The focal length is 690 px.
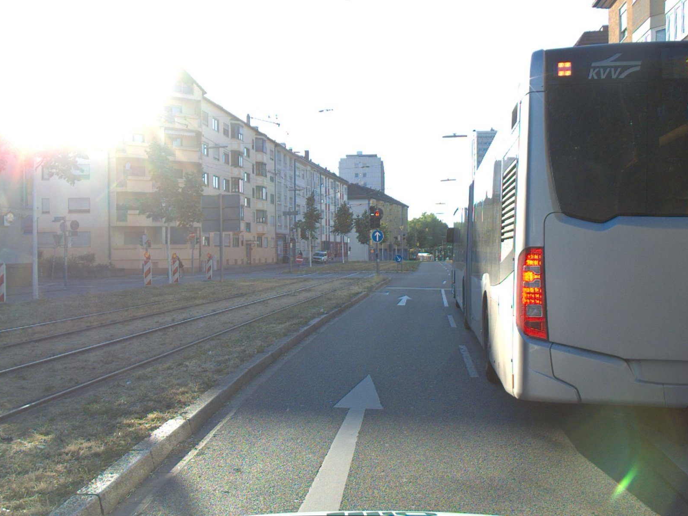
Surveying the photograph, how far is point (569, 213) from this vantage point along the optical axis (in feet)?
17.7

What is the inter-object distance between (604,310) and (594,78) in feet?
5.44

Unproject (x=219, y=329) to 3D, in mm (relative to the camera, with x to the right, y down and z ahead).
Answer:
(-2479, 1361, 13841)

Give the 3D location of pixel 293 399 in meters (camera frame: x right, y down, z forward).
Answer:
(-0.54, 1.43, 7.34)

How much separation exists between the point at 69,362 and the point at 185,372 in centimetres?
247

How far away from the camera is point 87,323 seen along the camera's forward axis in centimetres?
1550

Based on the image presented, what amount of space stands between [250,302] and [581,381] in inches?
687

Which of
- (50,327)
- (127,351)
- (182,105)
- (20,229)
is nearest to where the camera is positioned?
(127,351)

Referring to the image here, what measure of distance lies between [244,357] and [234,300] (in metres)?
14.0

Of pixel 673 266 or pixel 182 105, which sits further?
pixel 182 105

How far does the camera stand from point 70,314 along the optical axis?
1781 centimetres

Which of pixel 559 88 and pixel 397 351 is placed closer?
pixel 559 88

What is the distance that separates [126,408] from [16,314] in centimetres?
1254

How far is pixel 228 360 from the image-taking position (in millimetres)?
9216

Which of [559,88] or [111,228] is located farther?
[111,228]

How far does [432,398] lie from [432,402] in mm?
191

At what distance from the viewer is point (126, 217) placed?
5866 centimetres

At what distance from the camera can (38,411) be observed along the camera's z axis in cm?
663

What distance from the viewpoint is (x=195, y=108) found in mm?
64435

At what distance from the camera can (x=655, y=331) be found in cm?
511

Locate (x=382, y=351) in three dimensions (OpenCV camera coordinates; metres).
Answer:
(0.62, 1.40, 10.94)

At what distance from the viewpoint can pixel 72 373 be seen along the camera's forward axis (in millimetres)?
8978

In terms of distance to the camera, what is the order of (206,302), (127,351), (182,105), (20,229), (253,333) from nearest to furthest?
(127,351)
(253,333)
(206,302)
(20,229)
(182,105)
